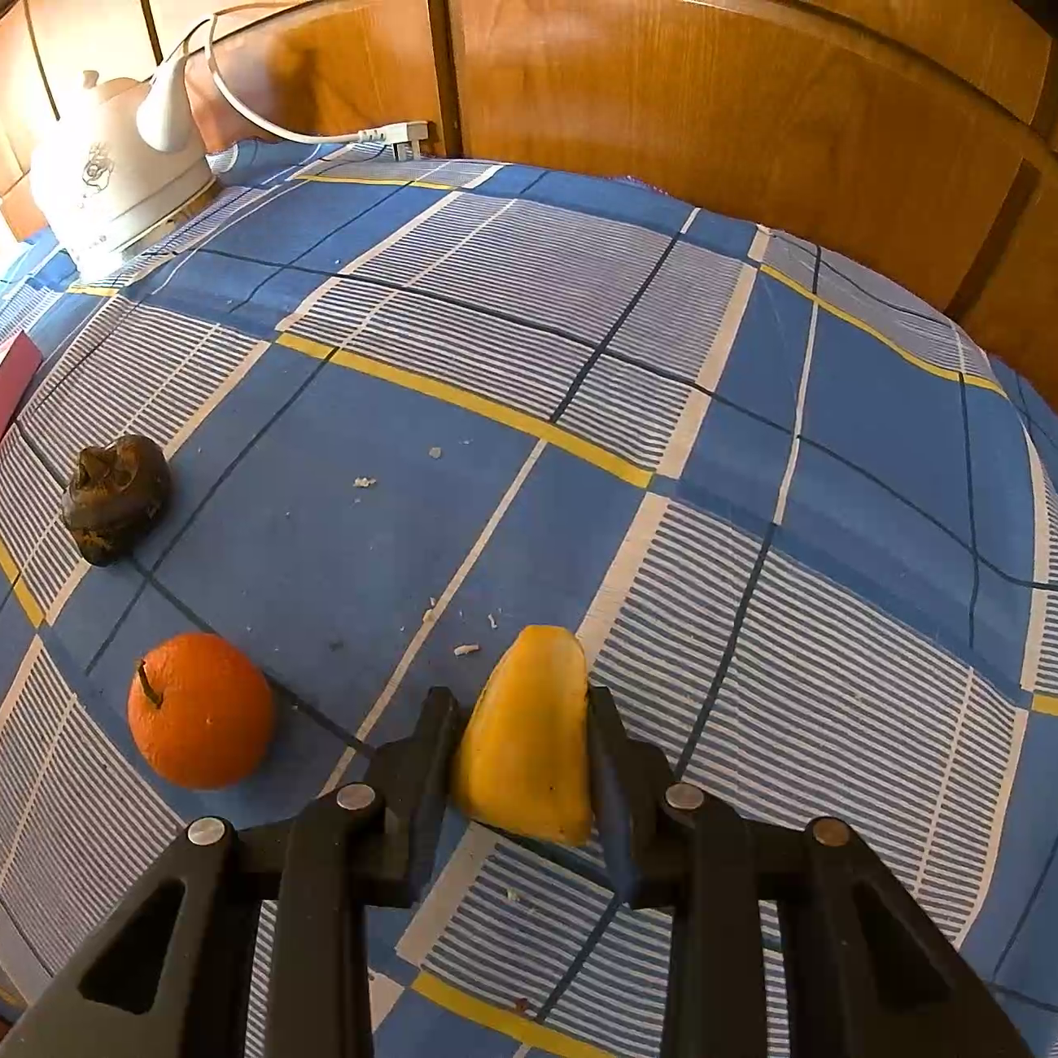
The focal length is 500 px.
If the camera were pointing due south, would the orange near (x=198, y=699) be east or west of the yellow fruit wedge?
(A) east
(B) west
A
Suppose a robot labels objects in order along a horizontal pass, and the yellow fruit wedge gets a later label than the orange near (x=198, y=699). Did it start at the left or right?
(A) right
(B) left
B
